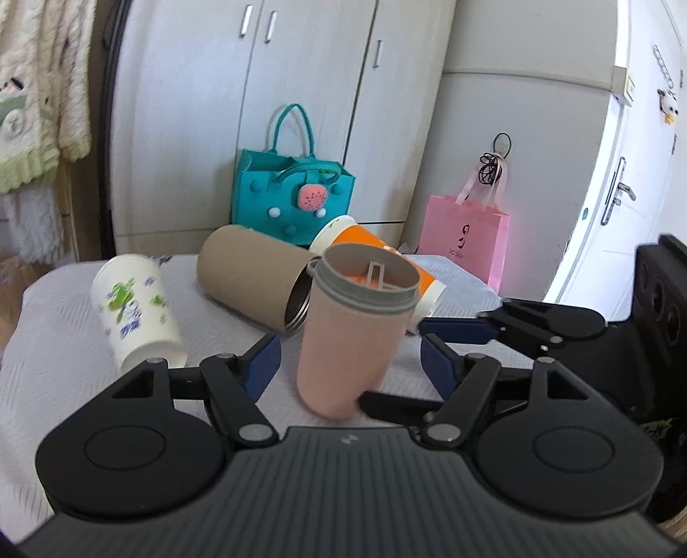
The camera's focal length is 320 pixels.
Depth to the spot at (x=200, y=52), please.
Around 609 millimetres
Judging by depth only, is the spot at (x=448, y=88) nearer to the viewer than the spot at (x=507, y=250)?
No
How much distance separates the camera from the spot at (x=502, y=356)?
Around 312 millimetres
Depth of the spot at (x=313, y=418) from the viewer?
Around 206 millimetres
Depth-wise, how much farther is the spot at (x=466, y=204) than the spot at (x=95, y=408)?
Around 888 millimetres
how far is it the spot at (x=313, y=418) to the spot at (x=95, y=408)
Around 172 millimetres
